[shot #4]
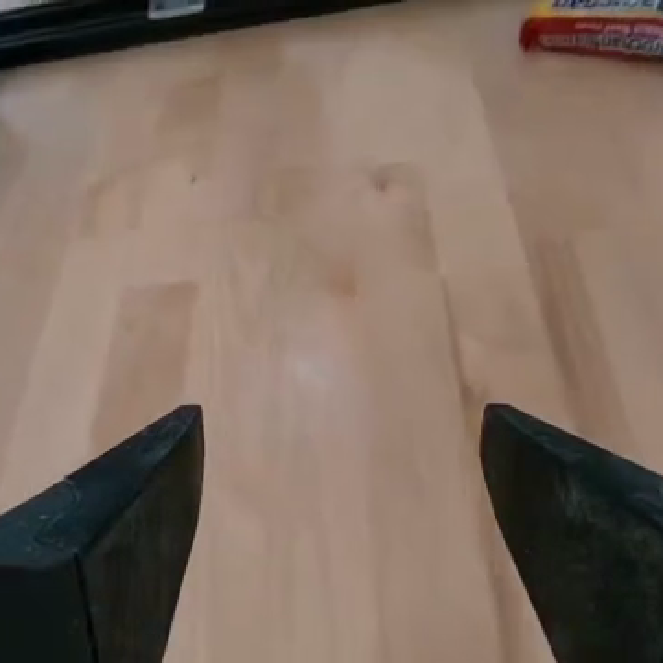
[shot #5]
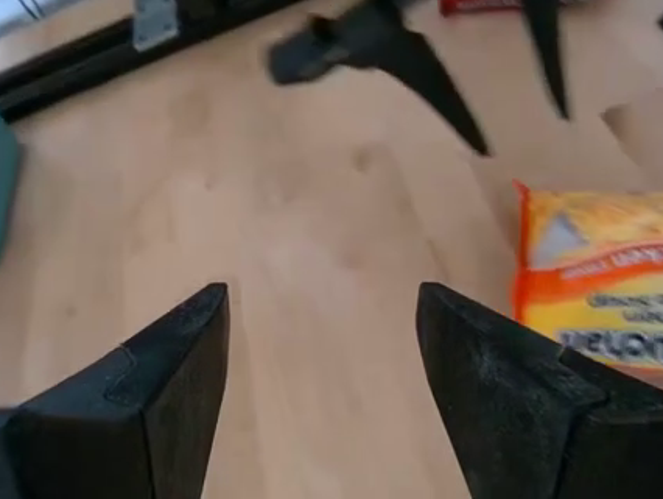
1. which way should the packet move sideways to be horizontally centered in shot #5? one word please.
Left
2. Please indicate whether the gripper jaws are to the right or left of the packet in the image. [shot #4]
Left
